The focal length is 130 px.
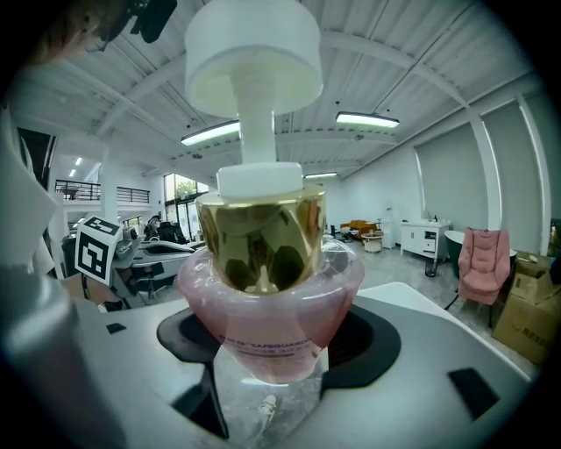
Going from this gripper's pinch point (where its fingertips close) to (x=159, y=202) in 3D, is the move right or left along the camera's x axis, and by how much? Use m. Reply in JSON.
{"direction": "left", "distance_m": 6.822}

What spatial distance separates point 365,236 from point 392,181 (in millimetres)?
1782

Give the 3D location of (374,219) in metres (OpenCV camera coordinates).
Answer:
(3.228, -0.203, 3.965)

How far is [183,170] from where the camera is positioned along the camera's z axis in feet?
9.679

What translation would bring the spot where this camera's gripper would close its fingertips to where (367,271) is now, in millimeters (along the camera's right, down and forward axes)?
(1686, 827, 2094)

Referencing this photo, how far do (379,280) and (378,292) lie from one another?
1.438 meters

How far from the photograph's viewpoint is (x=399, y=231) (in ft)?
9.647

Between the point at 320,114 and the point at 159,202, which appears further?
the point at 159,202

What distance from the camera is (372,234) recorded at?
3.120m

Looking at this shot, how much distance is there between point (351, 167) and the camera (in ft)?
13.745

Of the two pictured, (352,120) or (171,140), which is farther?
(171,140)

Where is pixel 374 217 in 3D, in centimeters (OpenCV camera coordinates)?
(322.4, -26.3, 395.8)

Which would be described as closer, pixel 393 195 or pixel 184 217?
pixel 393 195

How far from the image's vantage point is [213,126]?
1472mm

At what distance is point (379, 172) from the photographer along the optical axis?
3387mm

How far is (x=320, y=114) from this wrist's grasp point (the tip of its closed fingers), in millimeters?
2669

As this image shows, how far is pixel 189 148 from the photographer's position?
2216mm

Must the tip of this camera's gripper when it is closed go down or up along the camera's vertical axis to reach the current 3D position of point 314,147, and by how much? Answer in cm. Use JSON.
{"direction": "up", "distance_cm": 208.7}

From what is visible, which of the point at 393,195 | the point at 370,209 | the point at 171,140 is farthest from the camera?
the point at 370,209

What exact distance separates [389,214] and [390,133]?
6.749ft

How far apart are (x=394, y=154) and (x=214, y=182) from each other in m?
5.884

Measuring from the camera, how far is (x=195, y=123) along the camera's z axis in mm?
1574

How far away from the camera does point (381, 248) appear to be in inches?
124.47

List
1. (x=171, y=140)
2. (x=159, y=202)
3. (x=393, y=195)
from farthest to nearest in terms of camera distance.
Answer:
(x=159, y=202) → (x=393, y=195) → (x=171, y=140)

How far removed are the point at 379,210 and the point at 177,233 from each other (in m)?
6.592

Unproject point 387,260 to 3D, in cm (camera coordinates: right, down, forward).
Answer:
(236.1, 77.4, 238.6)

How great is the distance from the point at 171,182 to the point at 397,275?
32.314 ft
